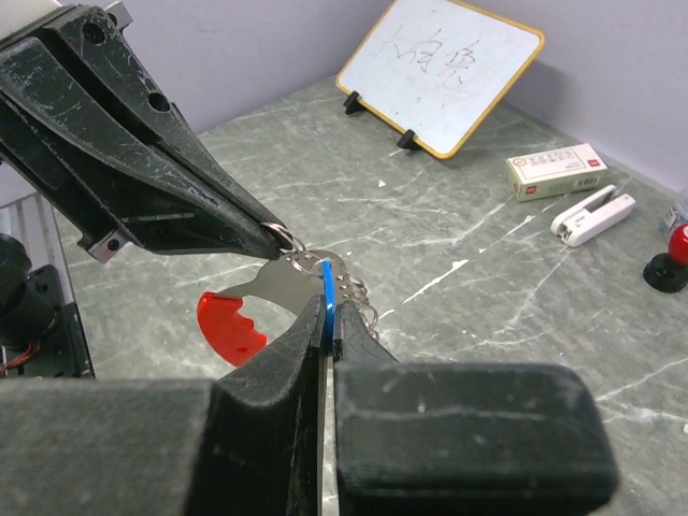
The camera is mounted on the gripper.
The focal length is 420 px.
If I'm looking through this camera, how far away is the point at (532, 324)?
It's about 451 millimetres away.
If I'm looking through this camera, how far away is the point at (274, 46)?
It's about 764 millimetres away.
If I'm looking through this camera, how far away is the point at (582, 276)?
It's about 480 millimetres away.
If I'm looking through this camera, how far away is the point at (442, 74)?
It's about 635 millimetres away.
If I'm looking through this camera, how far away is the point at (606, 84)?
It's about 575 millimetres away.
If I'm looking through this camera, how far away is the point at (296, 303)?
It's about 195 millimetres away.
